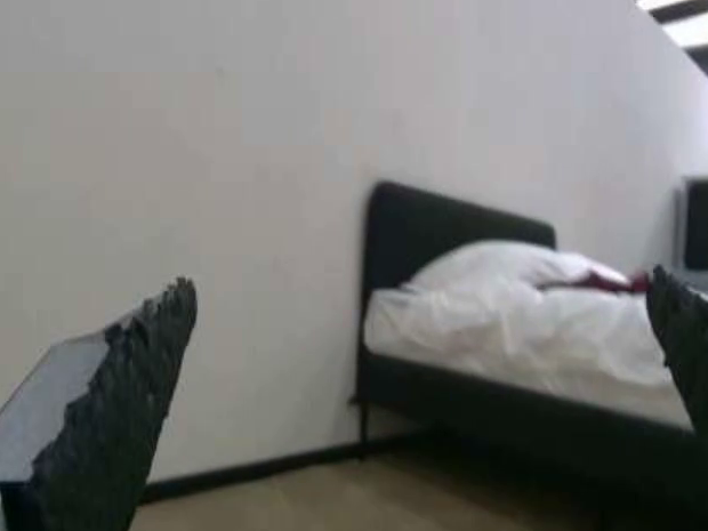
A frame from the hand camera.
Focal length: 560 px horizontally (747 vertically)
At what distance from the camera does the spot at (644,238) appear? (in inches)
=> Depth: 157.5 in.
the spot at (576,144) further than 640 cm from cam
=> no
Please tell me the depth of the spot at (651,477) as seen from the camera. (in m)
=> The camera is 1.374 m from the spot at (651,477).
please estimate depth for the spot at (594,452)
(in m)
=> About 1.485 m from the camera.
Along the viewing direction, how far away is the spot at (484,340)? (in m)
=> About 1.734 m from the camera.
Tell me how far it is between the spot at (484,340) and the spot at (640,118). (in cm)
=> Somewhere around 284.9 cm.
